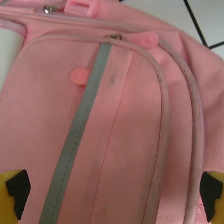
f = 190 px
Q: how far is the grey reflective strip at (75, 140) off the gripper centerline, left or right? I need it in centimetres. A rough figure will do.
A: Best guess: 3 cm to the left.
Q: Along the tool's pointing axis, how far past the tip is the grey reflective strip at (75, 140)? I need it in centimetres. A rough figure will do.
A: 4 cm or so.
